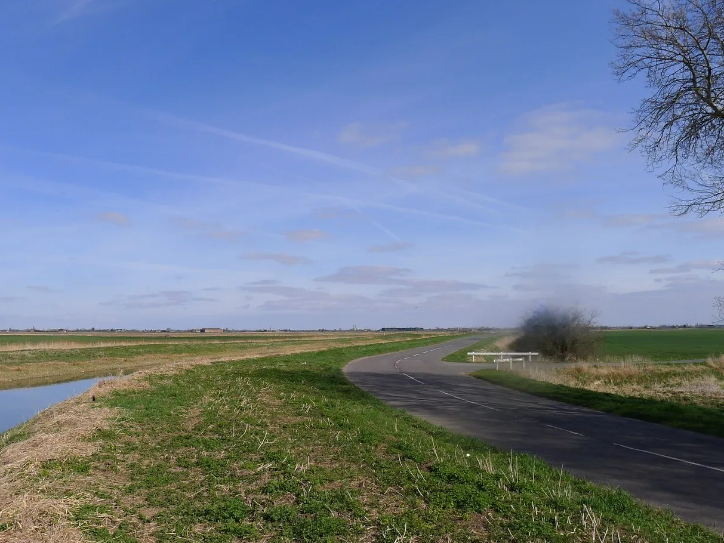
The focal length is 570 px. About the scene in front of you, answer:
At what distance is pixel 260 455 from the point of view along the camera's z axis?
10.8m

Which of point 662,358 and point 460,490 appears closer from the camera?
point 460,490

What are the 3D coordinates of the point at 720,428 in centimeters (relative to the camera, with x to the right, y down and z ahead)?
(957, 420, 1616)

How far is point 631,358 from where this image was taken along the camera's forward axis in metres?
49.1

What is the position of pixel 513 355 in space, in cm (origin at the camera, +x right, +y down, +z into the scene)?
(1297, 726, 5080)

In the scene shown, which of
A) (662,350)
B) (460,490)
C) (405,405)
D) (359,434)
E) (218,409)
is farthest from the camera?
(662,350)

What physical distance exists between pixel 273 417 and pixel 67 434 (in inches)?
198

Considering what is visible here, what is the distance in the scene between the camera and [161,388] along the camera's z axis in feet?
69.9

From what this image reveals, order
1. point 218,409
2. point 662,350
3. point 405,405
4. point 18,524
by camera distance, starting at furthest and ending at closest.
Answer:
point 662,350 → point 405,405 → point 218,409 → point 18,524

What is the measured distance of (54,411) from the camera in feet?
59.4

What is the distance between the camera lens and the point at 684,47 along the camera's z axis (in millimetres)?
16019

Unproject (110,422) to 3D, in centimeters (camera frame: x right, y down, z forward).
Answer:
(-633, 380, 1407)

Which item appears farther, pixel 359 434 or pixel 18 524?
pixel 359 434

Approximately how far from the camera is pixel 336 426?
45.3 ft

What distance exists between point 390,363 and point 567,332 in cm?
1636

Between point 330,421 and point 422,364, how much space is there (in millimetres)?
29263

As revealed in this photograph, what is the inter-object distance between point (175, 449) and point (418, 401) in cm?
1165

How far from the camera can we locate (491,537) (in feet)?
22.5

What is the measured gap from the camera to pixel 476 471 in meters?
9.44

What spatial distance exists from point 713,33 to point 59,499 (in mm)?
17995

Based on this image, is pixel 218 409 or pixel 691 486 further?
pixel 218 409

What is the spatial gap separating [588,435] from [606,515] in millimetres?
8071

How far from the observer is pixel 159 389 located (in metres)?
21.1
